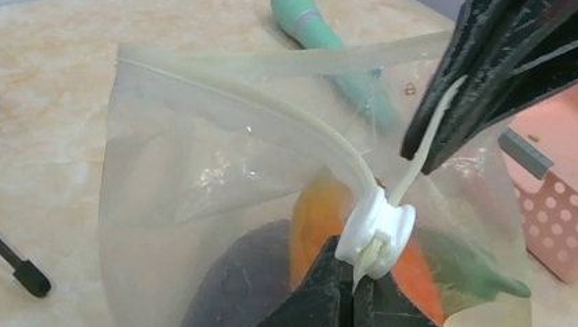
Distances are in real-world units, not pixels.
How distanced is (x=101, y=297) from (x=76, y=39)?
0.311 metres

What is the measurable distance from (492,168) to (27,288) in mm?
278

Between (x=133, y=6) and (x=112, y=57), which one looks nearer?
(x=112, y=57)

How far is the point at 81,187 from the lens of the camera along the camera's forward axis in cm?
44.0

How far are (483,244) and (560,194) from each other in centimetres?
24.7

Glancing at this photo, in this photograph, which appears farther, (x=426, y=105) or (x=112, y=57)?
(x=112, y=57)

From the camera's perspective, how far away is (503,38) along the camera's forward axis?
16.7cm

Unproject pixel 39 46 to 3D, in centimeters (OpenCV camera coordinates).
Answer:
(-22.4, -10.6, 57.0)

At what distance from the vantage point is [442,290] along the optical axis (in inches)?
7.74

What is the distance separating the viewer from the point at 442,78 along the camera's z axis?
0.573 feet

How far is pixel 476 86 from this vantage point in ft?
0.559

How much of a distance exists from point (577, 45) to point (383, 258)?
0.371 feet

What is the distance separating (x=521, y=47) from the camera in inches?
6.48

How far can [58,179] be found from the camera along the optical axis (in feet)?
1.453

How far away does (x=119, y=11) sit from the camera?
65.0 centimetres

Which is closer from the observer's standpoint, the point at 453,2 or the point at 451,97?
the point at 451,97

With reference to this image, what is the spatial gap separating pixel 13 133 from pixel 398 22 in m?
0.493

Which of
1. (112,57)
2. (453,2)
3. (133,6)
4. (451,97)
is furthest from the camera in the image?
(453,2)

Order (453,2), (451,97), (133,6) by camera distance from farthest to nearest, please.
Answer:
(453,2) > (133,6) > (451,97)

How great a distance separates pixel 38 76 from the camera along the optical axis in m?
0.534

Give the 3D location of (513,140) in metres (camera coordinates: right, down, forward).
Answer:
(0.170, -0.017, 0.438)

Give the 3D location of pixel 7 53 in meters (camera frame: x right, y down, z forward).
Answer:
(-0.244, -0.096, 0.553)

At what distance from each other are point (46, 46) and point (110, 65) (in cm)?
6.0
